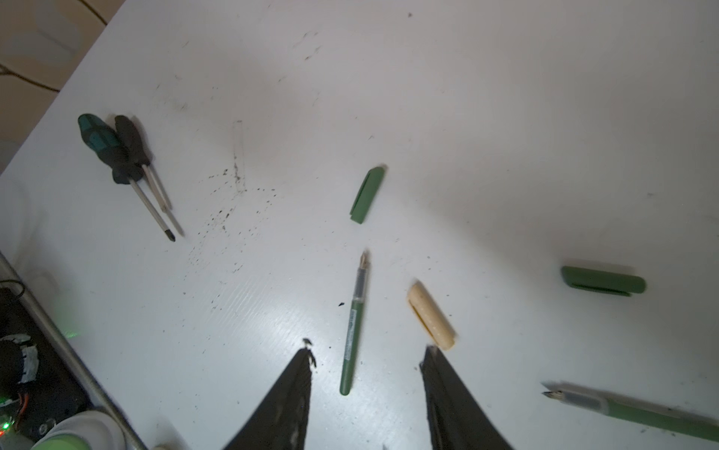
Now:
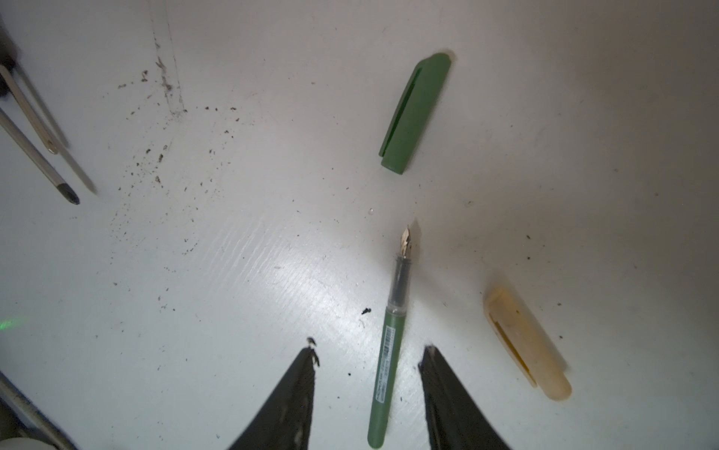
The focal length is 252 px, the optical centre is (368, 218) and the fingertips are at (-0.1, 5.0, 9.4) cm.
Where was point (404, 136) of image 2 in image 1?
[362, 205]
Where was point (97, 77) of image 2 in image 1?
[197, 172]
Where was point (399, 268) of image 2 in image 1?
[359, 274]
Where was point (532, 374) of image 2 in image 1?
[433, 335]
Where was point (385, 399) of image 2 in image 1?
[350, 358]
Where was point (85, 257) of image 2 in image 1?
[168, 276]
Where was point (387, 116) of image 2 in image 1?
[353, 195]
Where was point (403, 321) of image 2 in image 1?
[362, 307]
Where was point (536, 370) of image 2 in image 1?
[434, 332]
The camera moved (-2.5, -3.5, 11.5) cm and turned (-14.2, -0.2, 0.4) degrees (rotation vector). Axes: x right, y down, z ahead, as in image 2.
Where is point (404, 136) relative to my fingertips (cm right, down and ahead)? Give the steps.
Match in image 1: (362, 205)
Lens distortion: small
Without the rotation = (362, 205) rotated by (14.2, 0.2, -0.4) degrees = (362, 140)
Shift in x = 362 - 404 = -42 px
Pixels from centre = 362 - 368 = -6 px
Depth = (focal length × move right - pixels from centre × move ahead) / shift = (252 × (-2.5) - (-6) × 11.5) / (-42) = (-630 - (-69)) / (-42) = -561 / (-42) = 13.4 cm
Right of the camera ≈ 1.9 cm
Down from the camera ≈ -4.1 cm
Offset = (right, down, depth) - fingertips = (1.9, -4.1, 13.4) - (-0.1, 5.0, 9.4) = (2.0, -9.1, 4.0) cm
Between the fingers? no
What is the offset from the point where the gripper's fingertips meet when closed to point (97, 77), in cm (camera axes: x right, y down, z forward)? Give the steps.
Match in image 1: (197, 172)
Lens distortion: small
Without the rotation = (197, 172) rotated by (14.2, 0.2, -0.4) degrees = (184, 104)
Shift in x = 184 - 97 = 87 px
Pixels from centre = 184 - 368 = -184 px
Depth = (focal length × move right - pixels from centre × move ahead) / shift = (252 × (-2.5) - (-184) × 11.5) / 87 = (-630 - (-2116)) / 87 = 1486 / 87 = 17.1 cm
Right of the camera ≈ -18.5 cm
Down from the camera ≈ -8.9 cm
Offset = (right, down, depth) - fingertips = (-18.5, -8.9, 17.1) - (-0.1, 5.0, 9.4) = (-18.4, -13.9, 7.7) cm
Between the fingers? no
